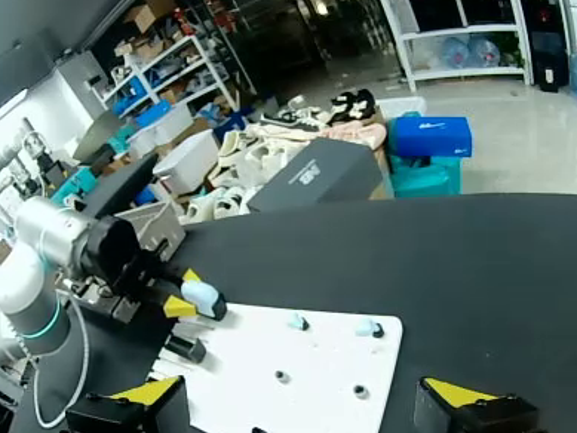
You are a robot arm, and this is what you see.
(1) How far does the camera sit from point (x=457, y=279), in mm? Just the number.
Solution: 278
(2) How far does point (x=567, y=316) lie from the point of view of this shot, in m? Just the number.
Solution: 0.188
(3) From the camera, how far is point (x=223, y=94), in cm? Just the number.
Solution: 354.8
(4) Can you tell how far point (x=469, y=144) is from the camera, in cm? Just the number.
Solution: 109.4
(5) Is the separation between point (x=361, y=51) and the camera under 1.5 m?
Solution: no
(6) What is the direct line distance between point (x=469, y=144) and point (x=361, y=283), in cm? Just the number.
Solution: 107.0
